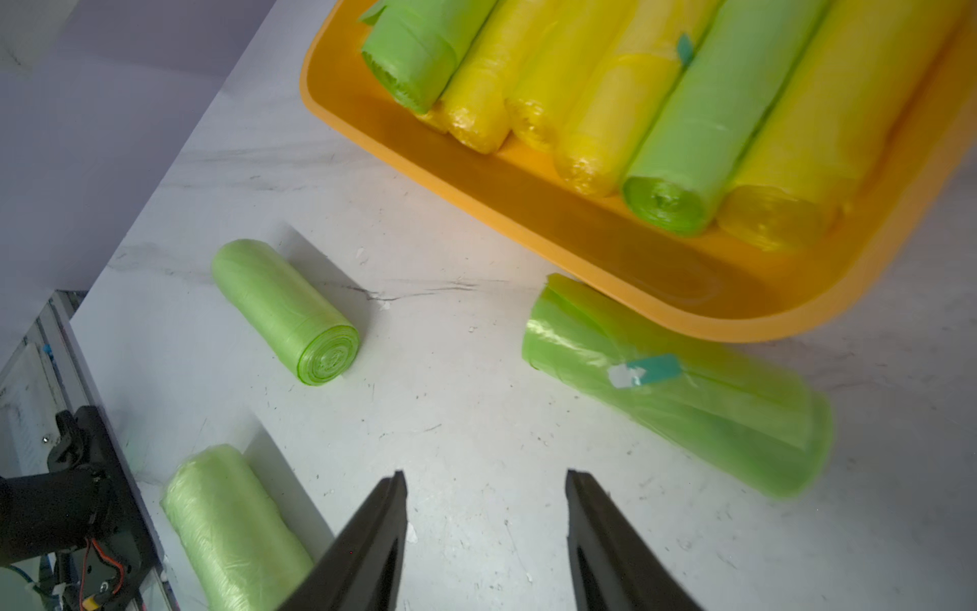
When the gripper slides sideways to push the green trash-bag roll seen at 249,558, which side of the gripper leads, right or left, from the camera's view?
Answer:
left
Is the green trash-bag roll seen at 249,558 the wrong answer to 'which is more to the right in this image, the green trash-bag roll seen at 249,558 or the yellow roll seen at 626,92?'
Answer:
yes
